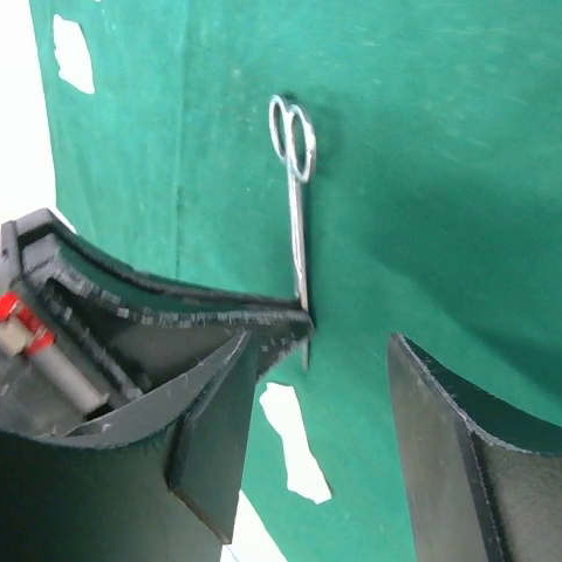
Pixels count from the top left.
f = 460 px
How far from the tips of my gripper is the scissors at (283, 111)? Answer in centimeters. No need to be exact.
10 cm.
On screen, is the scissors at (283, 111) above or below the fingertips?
Above.
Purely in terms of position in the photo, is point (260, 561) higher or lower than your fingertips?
Lower.
